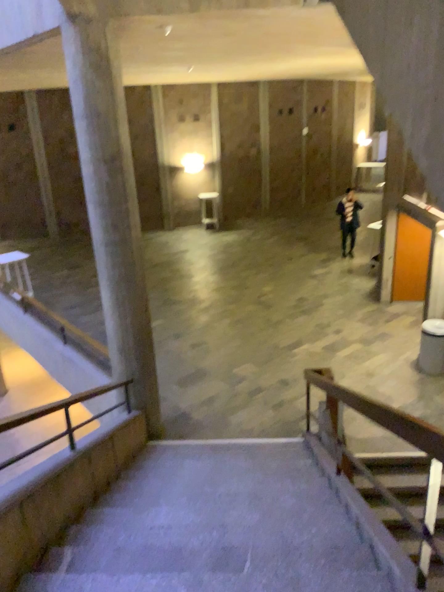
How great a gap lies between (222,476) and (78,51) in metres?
4.07

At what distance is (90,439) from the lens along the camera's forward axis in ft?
12.5

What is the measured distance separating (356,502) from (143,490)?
1.62 meters

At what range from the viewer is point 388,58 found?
2.95 meters

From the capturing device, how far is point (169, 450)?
4969 millimetres

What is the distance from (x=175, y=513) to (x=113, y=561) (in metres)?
0.76

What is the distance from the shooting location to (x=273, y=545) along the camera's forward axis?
2852 mm

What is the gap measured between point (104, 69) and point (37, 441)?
11.7 feet

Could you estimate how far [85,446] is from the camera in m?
3.66

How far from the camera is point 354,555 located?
2.67 metres

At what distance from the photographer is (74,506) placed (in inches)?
134

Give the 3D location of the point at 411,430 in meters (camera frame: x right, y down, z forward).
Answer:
(0.87, 0.64, 2.25)

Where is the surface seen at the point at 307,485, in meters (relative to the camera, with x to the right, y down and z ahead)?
(0.69, 1.56, 3.92)

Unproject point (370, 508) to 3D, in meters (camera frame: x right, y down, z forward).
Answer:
(0.93, 1.36, 3.05)

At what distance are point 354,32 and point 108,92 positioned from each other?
2.41 meters

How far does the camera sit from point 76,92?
473cm

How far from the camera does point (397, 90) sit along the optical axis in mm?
2869
